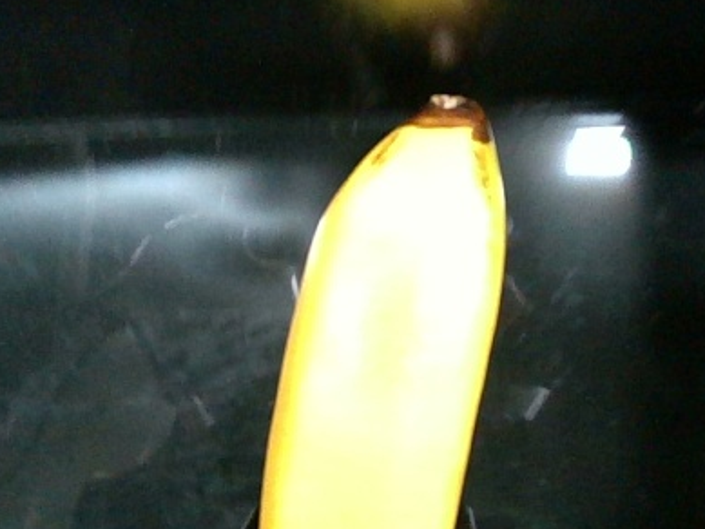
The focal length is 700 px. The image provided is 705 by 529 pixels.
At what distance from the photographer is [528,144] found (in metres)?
0.165

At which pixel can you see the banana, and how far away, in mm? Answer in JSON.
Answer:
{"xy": [390, 377], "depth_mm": 115}

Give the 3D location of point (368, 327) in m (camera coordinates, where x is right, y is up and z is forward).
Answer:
(0.003, -0.010, 0.114)

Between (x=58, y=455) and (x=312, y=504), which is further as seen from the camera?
(x=58, y=455)

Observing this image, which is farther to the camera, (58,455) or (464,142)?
(58,455)

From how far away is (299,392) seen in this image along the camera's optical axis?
0.117 m

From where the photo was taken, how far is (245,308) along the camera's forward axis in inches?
6.56

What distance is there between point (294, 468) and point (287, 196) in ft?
0.230

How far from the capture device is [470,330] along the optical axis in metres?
0.115

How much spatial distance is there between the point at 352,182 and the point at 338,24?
0.034m

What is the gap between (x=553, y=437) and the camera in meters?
0.167

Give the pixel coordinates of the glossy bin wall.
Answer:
[38,230]

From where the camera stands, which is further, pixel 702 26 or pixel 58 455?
pixel 58 455

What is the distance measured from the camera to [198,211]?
16.8cm

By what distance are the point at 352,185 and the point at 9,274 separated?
9.7 cm

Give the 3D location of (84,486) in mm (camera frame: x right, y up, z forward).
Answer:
(-65, -54, 171)

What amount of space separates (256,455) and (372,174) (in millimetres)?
83

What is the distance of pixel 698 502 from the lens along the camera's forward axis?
0.164 m

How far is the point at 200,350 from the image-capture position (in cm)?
16.8
